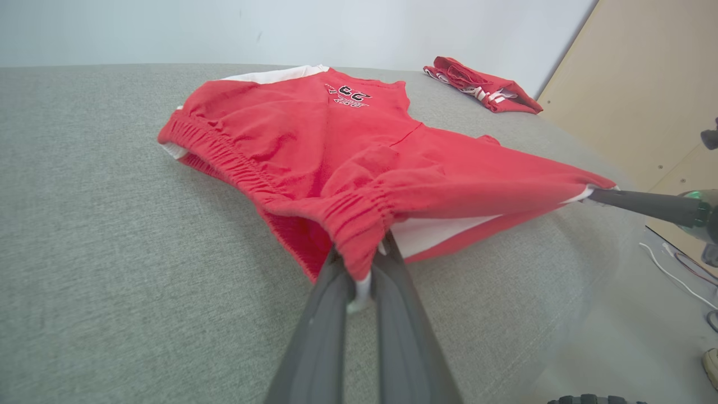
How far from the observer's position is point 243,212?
181 millimetres

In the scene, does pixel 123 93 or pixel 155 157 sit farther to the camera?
pixel 123 93

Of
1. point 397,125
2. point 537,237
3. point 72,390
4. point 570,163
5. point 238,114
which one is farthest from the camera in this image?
point 570,163

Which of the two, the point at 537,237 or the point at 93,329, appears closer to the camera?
the point at 93,329

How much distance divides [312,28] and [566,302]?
0.63 meters

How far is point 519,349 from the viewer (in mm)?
178

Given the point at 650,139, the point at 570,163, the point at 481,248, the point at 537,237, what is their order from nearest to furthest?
the point at 481,248 → the point at 537,237 → the point at 570,163 → the point at 650,139

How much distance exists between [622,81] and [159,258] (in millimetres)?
1470

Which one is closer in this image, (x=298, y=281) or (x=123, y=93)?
(x=298, y=281)

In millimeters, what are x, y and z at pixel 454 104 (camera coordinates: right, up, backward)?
(154, 178, -437)

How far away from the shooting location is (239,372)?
0.12 meters

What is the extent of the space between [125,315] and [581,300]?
0.32 metres

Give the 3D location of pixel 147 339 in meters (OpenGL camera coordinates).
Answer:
(-0.099, -0.059, -0.123)

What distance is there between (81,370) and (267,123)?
16.6 centimetres

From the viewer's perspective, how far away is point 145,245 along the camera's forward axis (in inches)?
5.91

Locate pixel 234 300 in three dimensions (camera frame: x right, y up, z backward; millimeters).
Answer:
(-67, -46, -145)

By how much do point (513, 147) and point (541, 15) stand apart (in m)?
0.89

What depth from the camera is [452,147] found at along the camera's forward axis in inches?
11.14

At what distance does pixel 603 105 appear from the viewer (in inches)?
40.81

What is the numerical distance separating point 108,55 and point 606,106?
1.52 metres

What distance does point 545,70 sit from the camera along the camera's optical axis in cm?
113.5

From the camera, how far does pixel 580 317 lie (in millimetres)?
220

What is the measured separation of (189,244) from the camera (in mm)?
157
